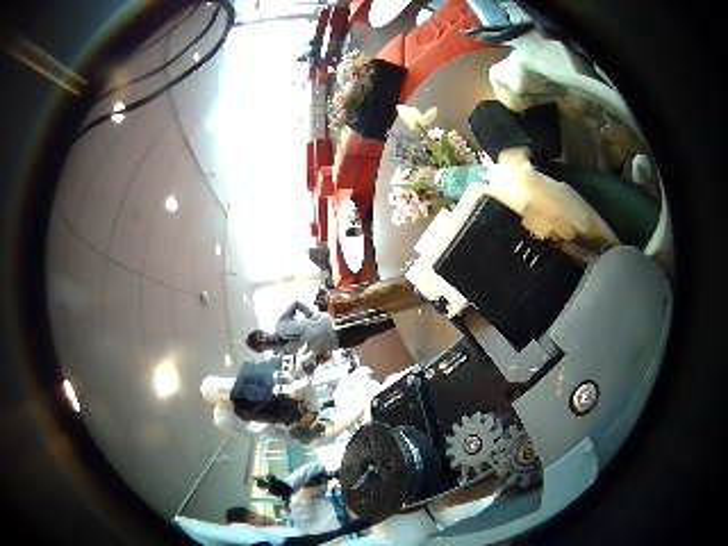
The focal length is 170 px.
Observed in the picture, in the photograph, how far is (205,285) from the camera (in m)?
2.364

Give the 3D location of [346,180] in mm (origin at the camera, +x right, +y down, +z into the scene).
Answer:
(-118, -915, 1665)

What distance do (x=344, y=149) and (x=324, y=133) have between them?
4.186 meters

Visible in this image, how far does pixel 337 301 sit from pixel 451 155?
42.5 cm

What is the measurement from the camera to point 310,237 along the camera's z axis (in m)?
5.121

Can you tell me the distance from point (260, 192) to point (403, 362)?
5153 millimetres

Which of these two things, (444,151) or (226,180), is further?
(226,180)

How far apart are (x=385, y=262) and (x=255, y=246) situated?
4932 millimetres

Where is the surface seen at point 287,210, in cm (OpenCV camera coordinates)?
(-204.6, -170.1, 463.9)

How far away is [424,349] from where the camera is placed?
1.722ft

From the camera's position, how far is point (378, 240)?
72.1 cm

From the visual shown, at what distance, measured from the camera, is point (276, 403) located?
0.845ft

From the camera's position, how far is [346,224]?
206.9 centimetres

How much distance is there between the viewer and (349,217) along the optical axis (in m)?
1.846

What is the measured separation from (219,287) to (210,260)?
0.555 meters

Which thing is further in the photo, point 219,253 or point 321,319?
point 219,253

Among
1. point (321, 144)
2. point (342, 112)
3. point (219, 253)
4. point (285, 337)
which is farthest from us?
point (321, 144)

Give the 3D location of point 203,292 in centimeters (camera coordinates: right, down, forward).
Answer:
(-259.5, 39.2, 224.8)

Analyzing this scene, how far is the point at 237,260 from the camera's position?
3733 mm

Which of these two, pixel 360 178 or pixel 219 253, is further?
pixel 219 253

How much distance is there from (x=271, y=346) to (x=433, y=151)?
5.502 feet

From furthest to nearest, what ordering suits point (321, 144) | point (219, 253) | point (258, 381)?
point (321, 144) → point (219, 253) → point (258, 381)

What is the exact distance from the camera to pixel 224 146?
3095mm
